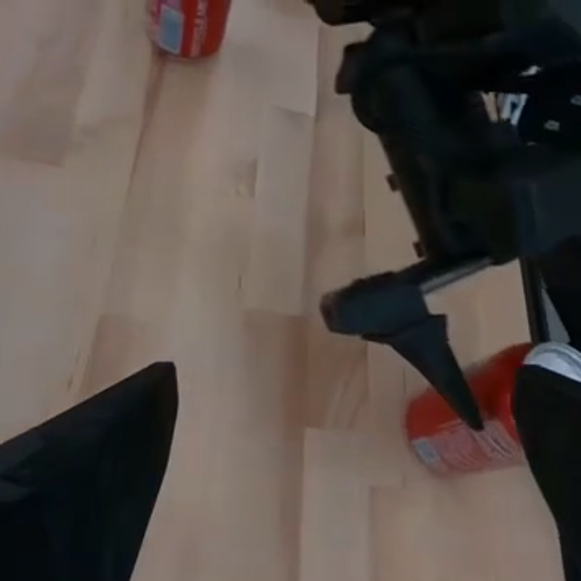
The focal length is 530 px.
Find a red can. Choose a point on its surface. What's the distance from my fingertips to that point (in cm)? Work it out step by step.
Where the fingertips would meet: at (358, 394), depth ~ 11.0 cm
Red can: at (191, 33), depth ~ 41.0 cm
Forward = object depth - fingertip depth = 41.0 - 11.0 = 30.0 cm
Right of the fingertips ~ -10.2 cm
Down from the fingertips ~ -22.7 cm
Distance = sqrt(forward**2 + right**2 + down**2) = sqrt(30.0**2 + (-10.2)**2 + (-22.7)**2) = 39.0 cm
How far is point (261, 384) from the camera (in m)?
0.356
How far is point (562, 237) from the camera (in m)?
0.219
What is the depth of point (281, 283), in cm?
39.0
